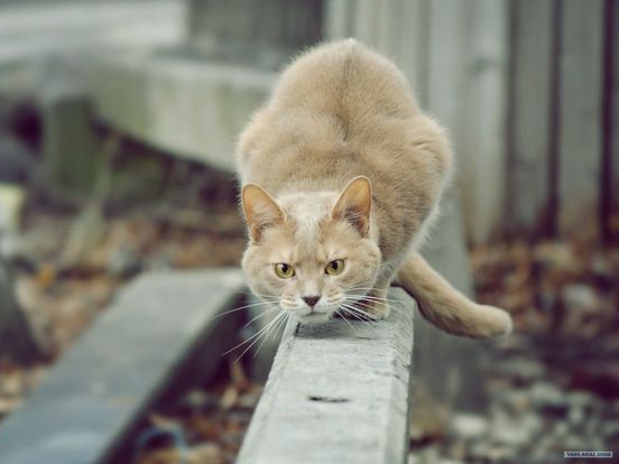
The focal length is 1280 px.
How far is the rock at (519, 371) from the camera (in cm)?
504.7
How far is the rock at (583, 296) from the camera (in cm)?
545.5
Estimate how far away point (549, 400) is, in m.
4.766
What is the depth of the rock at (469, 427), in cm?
462.1
